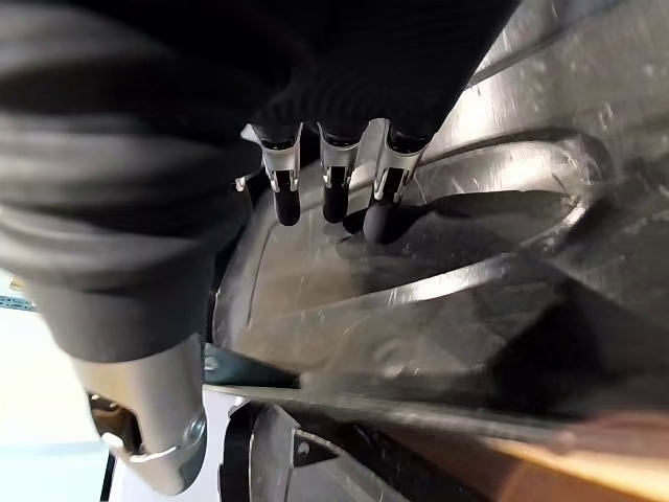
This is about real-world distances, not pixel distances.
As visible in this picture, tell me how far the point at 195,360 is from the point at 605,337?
0.13 metres

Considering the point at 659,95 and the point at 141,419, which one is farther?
the point at 659,95

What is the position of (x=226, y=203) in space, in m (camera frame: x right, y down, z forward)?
(-0.018, -0.012, 0.065)

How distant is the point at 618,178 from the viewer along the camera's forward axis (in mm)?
115

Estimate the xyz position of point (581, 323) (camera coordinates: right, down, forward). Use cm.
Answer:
(9.2, 2.0, 11.6)

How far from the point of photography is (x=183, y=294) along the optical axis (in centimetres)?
6.7

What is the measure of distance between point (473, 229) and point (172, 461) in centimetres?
14.5

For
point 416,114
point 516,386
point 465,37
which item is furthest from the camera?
point 516,386

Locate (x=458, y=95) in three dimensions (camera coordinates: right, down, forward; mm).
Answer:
(36, -44, 86)

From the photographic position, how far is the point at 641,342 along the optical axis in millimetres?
104

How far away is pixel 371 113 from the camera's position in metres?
0.09

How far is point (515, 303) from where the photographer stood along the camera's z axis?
132 millimetres

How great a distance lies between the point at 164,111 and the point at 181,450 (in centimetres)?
8.6

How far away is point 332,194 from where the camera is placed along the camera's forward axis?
15.9 centimetres

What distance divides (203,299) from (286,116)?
50mm

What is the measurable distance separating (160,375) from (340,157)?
0.352 feet

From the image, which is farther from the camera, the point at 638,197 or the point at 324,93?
the point at 638,197

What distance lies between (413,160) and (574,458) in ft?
0.38

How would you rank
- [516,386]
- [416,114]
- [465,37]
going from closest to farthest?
[465,37] < [416,114] < [516,386]

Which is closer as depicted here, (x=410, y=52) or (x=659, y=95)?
(x=410, y=52)

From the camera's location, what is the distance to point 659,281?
10.2 centimetres

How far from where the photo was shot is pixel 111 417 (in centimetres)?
7.8

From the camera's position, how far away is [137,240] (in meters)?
0.06
